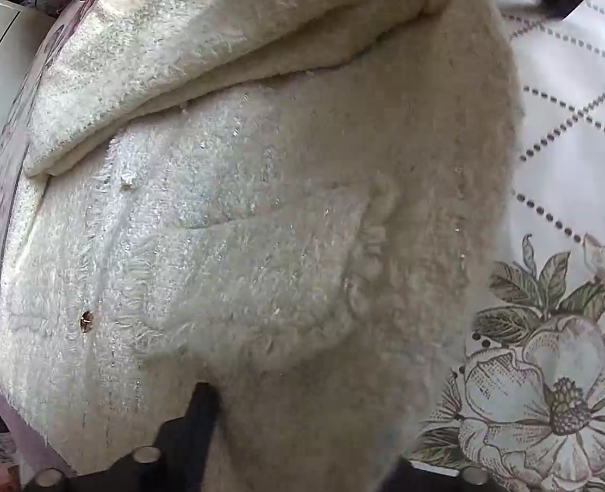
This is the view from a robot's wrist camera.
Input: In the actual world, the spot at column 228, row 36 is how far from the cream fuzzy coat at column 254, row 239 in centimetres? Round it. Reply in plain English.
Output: approx 11 cm
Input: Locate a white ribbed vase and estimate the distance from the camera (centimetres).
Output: The camera can't see the white ribbed vase from here.
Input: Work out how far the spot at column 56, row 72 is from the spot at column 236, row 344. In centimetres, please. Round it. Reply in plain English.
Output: Roughly 39 cm in a straight line.
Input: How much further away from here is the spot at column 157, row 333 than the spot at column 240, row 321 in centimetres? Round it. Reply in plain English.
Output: Depth difference is 2 cm.
